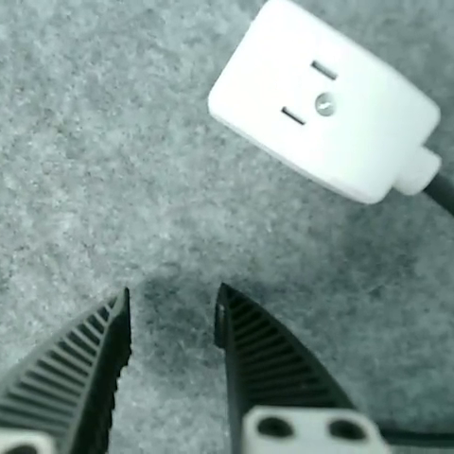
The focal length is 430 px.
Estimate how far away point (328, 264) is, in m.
0.121
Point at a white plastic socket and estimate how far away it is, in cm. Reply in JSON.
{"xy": [300, 90], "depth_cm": 9.5}
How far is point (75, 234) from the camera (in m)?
0.122
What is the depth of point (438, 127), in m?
0.113
